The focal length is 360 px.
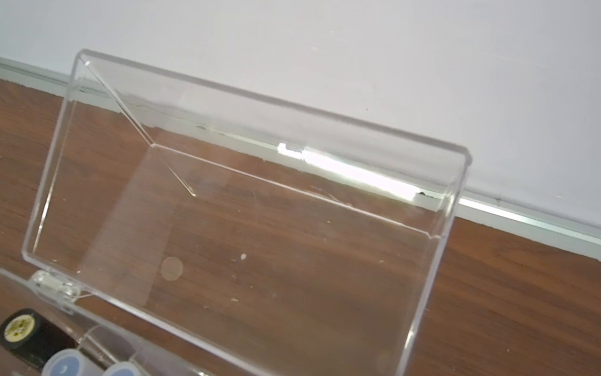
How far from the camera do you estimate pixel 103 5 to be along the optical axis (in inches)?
15.14

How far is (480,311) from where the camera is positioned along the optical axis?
0.846ft

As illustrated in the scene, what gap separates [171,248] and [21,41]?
377 mm

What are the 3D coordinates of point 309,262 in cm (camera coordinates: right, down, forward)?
(0.8, 5.8, 28.6)

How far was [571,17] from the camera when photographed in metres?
0.233

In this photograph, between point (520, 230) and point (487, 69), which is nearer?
point (487, 69)

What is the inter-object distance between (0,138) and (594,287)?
58.8 cm

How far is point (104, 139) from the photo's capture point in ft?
1.323

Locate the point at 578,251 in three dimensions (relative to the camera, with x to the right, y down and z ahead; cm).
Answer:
(22.7, 5.1, 29.6)

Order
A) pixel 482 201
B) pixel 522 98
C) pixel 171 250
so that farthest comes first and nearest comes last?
pixel 482 201, pixel 171 250, pixel 522 98

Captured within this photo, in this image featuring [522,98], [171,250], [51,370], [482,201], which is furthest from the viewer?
[482,201]

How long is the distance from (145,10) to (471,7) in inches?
11.30

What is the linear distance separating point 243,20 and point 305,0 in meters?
0.061

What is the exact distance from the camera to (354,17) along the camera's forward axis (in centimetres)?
28.8

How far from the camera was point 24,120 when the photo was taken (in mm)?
428

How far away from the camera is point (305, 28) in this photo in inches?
12.17

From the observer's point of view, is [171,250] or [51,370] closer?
[51,370]

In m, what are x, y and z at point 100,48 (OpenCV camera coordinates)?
(-0.229, -0.144, 0.427)

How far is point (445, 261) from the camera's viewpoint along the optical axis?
11.32 inches

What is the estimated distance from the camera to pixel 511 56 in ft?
0.850

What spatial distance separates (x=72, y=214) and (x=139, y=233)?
0.073 meters

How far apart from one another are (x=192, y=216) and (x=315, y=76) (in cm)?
16.0
